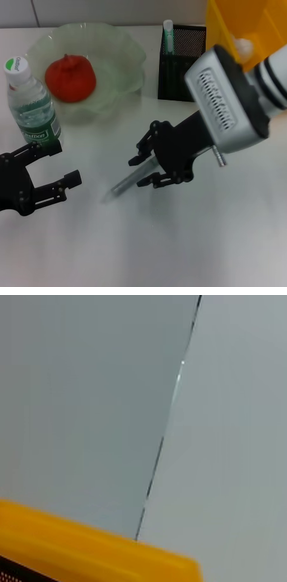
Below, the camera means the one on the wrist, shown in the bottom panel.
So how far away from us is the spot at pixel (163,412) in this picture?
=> around 98.0 centimetres
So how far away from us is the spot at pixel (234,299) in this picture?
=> around 97.7 centimetres
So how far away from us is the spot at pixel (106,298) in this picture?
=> around 79.6 centimetres
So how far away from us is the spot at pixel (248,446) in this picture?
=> around 96.0 centimetres
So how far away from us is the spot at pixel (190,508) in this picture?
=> around 97.9 centimetres
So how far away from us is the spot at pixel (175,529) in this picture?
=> around 98.4 centimetres
